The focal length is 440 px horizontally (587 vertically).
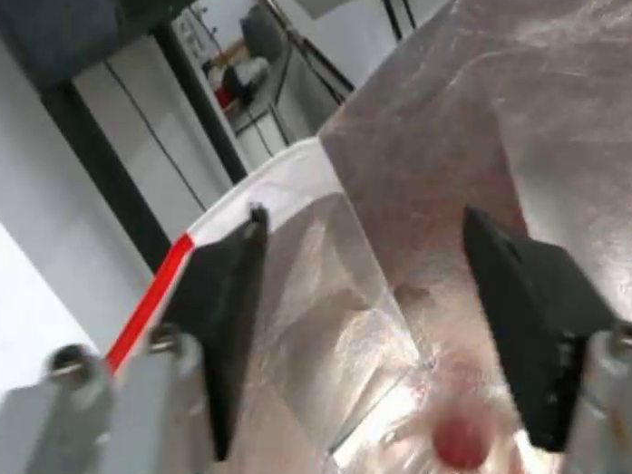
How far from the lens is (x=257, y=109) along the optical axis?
71.88 inches

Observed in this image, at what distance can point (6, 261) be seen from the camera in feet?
2.331

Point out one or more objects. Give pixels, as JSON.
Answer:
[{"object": "clear tray", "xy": [374, 353]}]

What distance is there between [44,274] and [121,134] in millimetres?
351

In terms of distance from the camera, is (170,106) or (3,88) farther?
(170,106)

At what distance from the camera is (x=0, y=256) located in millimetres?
708

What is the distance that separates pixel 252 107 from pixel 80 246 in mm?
1132

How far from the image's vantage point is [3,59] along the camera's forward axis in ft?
2.565

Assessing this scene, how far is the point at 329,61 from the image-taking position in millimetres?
2743

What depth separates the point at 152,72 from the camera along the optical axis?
1220 mm

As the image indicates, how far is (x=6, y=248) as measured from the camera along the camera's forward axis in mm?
703

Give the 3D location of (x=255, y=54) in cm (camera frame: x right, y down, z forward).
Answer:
(-32.1, -72.5, 236.8)

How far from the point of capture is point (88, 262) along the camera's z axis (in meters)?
0.828

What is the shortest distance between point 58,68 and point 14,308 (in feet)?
0.993

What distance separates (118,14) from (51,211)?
287 millimetres

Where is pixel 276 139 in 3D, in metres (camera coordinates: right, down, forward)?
(-0.163, -0.302, 1.834)
